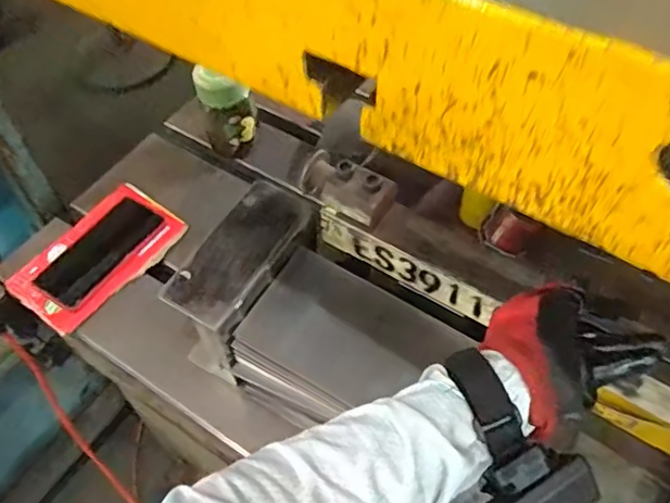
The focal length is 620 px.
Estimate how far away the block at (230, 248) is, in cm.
59.1
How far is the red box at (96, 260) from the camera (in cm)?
75.0
